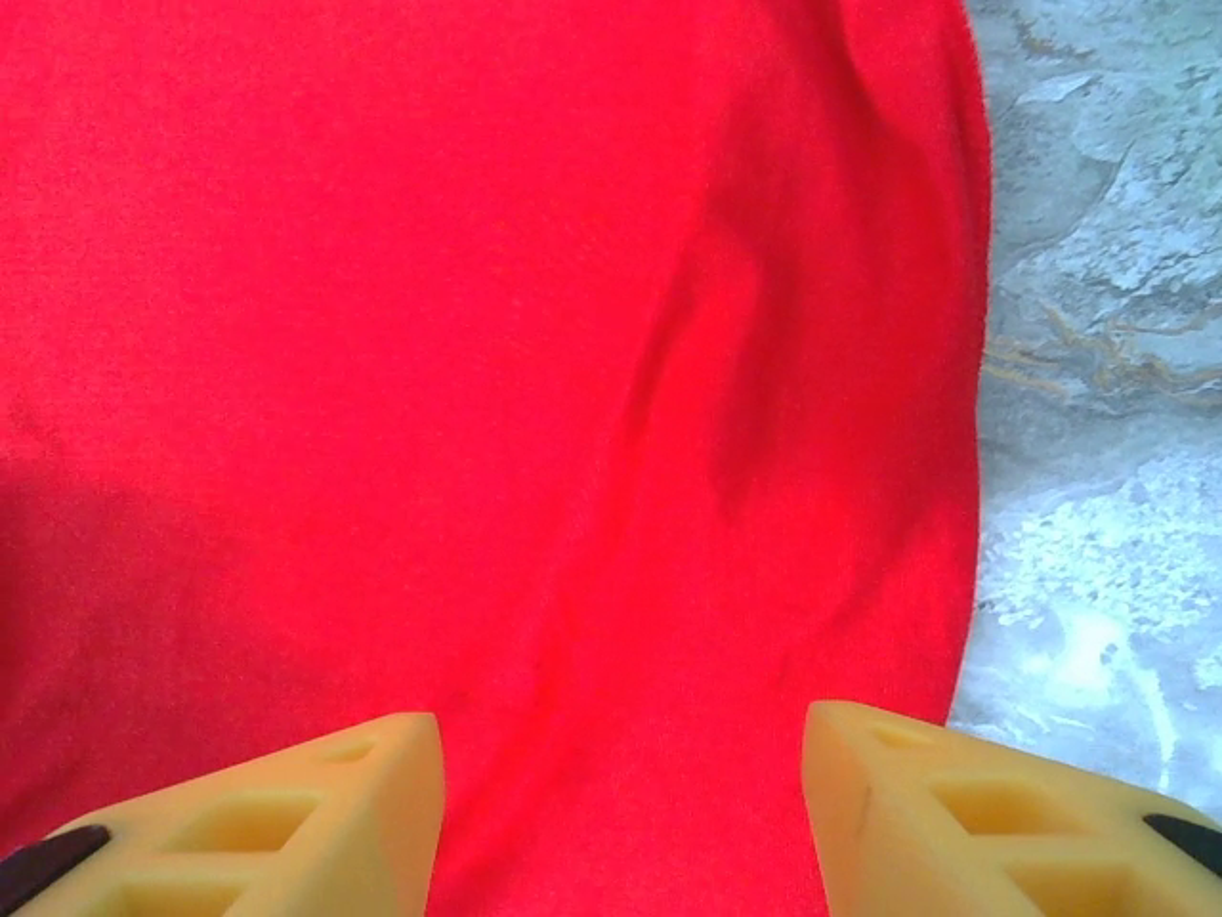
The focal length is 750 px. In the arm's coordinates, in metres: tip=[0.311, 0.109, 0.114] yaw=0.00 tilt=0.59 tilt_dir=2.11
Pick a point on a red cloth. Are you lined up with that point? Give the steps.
Red cloth: at (489, 363)
Spot straight below the gripper: (750, 620)
Error right in the picture ≈ -0.071 m
Error up in the picture ≈ 0.070 m
Picture right, in the arm's axes = (cos(yaw), sin(yaw)) = (cos(0.00), sin(0.00)) = (1.000, 0.000)
Picture up, in the arm's axes = (-sin(yaw), cos(yaw)) = (0.000, 1.000)
Move = error right × picture right + error up × picture up = -0.071 × (1.000, 0.000) + 0.070 × (0.000, 1.000) = (-0.071, 0.070) m
New position = tip + move = (0.311, 0.109) + (-0.071, 0.070) = (0.240, 0.179) m
Length of the move = √((-0.071)² + 0.070²) = 0.100 m
Lined up (within 0.02 m)? 0.100 ≥ 0.02, so no
